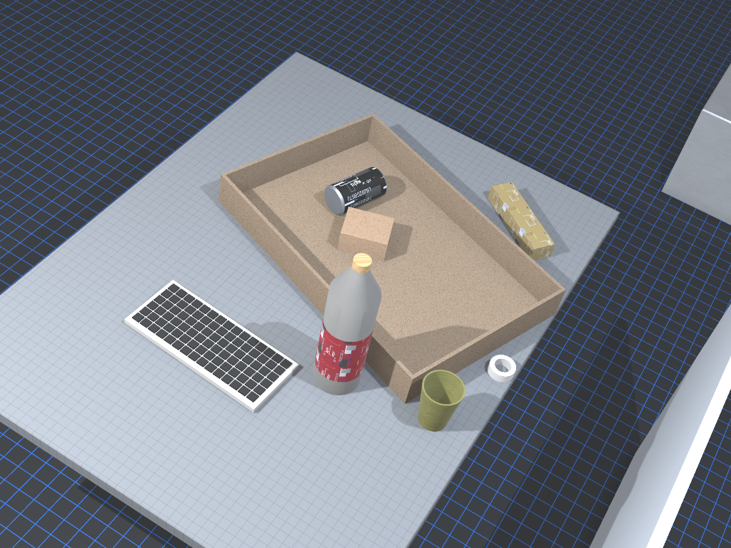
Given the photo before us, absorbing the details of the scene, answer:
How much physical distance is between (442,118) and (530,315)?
173.7 centimetres

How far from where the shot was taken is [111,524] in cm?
241.1

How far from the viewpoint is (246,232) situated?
6.881 ft

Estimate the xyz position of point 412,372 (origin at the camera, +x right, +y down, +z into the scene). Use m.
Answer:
(0.087, 0.182, 1.921)

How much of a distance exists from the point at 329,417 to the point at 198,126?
1781 millimetres

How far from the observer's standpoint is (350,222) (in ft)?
6.845

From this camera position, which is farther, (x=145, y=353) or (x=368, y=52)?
(x=368, y=52)

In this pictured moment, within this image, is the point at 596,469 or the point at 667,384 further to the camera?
the point at 667,384

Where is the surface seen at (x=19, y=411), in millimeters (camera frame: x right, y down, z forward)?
(-578, 230, 1741)

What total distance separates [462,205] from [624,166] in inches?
63.03

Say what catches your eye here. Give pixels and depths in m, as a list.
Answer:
- box [365, 233]: 2.073 m
- can [355, 190]: 2.138 m

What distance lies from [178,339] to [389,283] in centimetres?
43.8

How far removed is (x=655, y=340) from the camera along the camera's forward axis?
3067 mm

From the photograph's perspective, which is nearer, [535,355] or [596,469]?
[596,469]

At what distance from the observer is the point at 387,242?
206.6 centimetres

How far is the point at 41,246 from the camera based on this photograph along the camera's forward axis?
115.74 inches

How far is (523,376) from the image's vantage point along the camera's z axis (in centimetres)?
289.7

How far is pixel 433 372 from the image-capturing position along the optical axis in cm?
181.1
